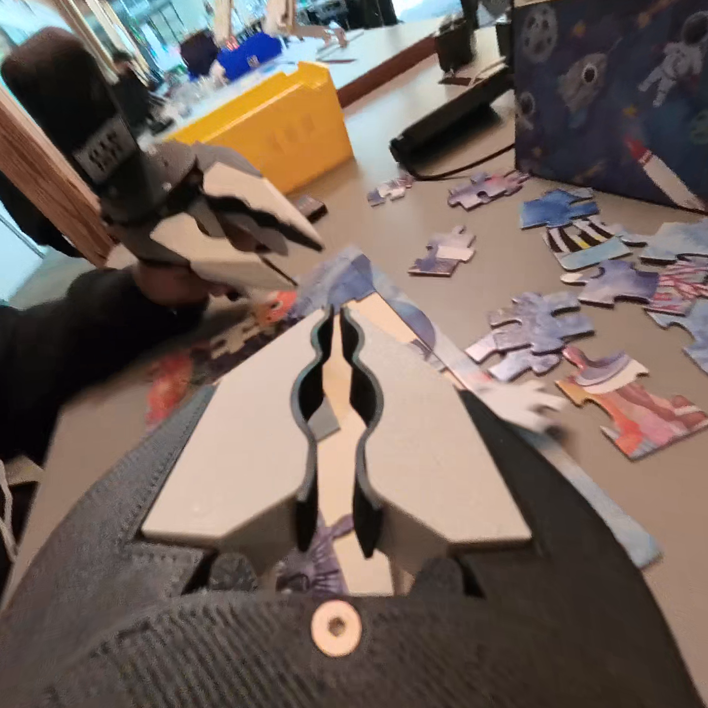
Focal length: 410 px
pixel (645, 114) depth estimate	0.237 m
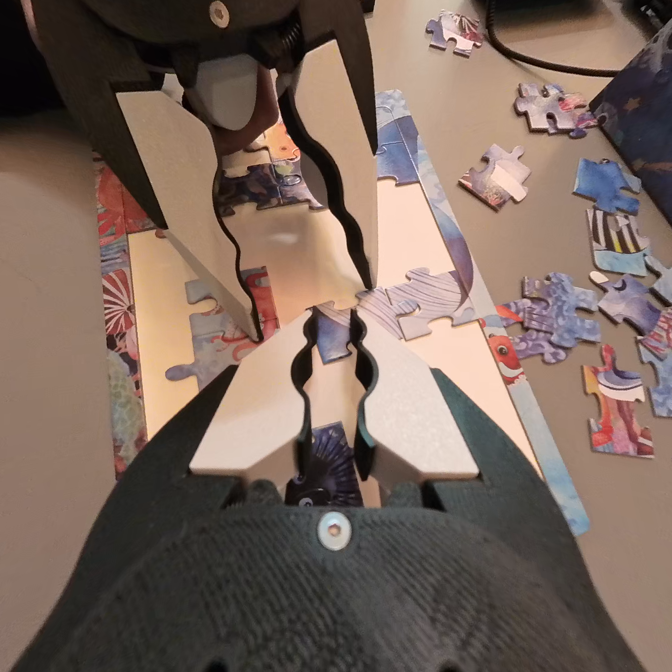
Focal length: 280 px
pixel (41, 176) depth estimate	0.173 m
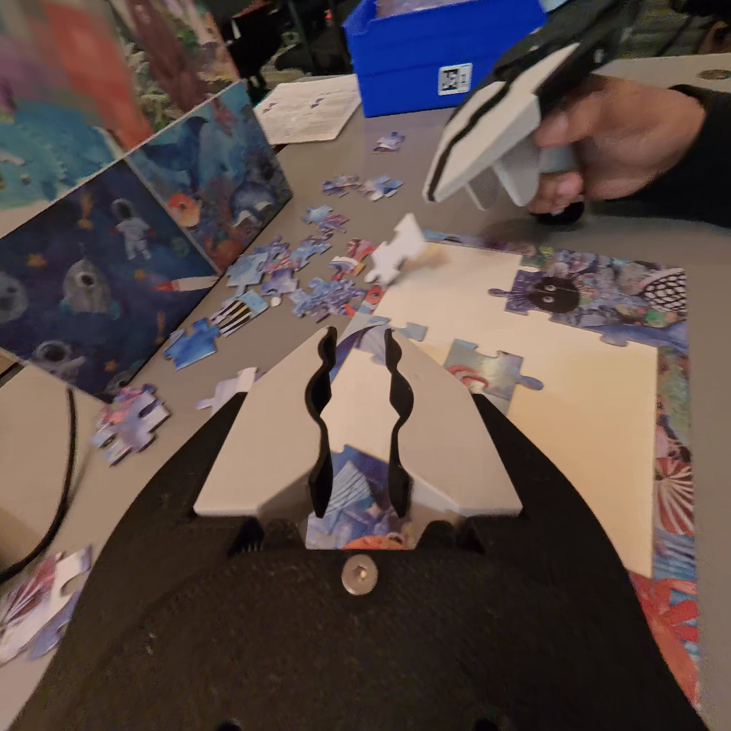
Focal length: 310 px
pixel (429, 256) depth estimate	0.278 m
